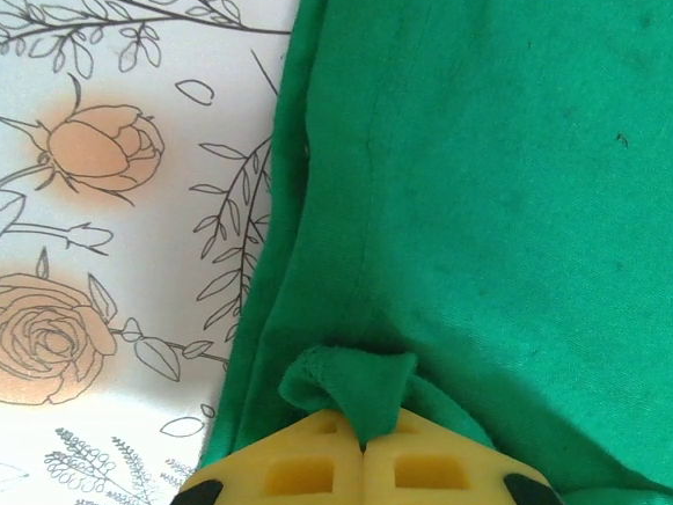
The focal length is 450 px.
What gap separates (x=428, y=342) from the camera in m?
0.11

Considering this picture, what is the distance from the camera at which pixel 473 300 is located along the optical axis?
0.11m

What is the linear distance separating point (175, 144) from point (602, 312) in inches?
4.62

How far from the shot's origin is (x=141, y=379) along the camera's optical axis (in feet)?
0.31

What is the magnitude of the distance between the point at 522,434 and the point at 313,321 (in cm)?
7.3

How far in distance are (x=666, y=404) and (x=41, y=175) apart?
0.18 metres

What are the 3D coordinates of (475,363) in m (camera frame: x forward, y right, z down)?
(0.111, 0.035, 0.028)

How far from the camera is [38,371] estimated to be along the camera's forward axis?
0.293 ft

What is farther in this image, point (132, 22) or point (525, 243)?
point (525, 243)

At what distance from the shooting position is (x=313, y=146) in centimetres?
9.2

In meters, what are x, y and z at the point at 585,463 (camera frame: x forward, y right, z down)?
(0.133, 0.076, 0.065)

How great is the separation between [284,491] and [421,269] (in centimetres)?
5.4

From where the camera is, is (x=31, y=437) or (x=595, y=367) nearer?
(x=31, y=437)

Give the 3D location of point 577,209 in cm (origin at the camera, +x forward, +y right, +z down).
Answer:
(11.5, 6.3, -1.1)

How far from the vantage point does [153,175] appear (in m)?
0.09

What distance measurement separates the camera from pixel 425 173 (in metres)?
0.10

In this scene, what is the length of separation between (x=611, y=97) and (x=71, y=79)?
121mm

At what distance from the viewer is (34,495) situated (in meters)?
0.09

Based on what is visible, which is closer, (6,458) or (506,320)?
(6,458)

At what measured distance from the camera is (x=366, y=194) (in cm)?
9.5

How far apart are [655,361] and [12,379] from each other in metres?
0.17
